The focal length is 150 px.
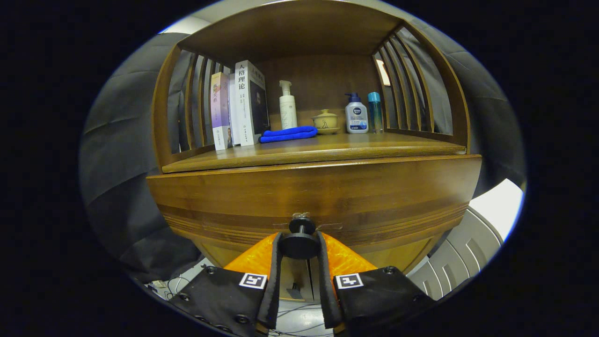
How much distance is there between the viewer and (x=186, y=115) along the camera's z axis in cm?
25.3

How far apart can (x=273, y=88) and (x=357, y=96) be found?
0.926ft

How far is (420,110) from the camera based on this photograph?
0.24 meters

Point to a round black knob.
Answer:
[299,242]

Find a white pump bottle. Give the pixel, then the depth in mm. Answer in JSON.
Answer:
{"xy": [288, 107], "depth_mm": 374}

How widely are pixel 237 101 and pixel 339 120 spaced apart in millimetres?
317

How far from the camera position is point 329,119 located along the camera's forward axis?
38.5 cm

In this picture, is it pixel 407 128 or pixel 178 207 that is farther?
pixel 407 128

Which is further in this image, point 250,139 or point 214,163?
point 250,139

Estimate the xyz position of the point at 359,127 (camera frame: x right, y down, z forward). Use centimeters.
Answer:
(15.4, -15.1, 39.0)

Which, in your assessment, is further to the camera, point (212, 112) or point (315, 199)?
point (212, 112)

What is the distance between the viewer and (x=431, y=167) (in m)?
0.14

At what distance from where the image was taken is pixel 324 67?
406 mm

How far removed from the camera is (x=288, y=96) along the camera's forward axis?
14.43 inches

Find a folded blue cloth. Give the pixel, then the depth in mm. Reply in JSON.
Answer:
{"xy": [288, 133], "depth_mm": 343}

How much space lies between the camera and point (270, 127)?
1.597 feet

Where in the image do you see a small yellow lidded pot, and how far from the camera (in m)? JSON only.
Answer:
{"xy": [325, 121], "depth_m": 0.388}

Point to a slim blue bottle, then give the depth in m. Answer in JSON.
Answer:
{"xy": [375, 111], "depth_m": 0.369}

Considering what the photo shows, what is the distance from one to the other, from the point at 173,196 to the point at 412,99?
545mm

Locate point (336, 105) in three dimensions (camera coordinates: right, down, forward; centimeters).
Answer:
(10.7, -26.4, 45.1)

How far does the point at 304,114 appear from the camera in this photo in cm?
47.2

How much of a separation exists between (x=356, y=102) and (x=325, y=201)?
0.36m

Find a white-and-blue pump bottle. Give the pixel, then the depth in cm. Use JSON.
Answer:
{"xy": [356, 114], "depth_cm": 37.6}
